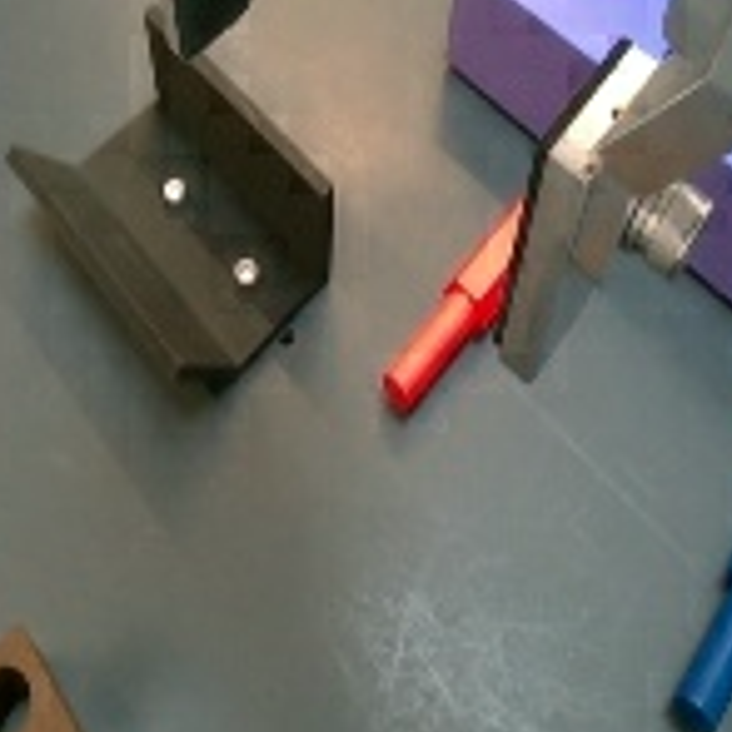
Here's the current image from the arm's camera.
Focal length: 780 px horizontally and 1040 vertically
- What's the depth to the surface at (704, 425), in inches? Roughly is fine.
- Close to 13 inches.
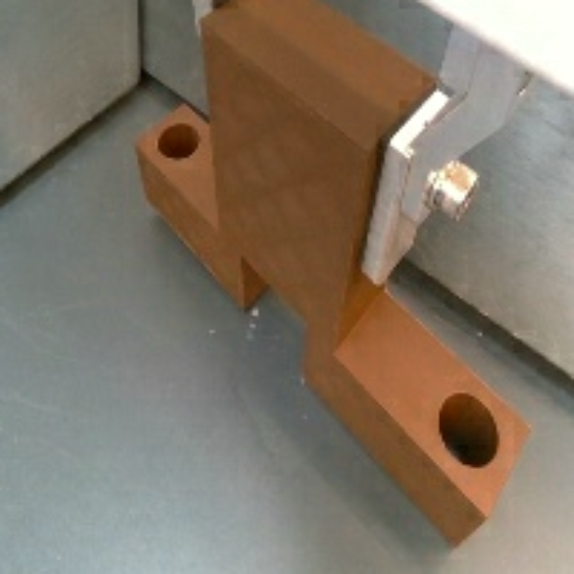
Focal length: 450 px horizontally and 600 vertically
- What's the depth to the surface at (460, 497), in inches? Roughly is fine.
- Close to 6 inches.
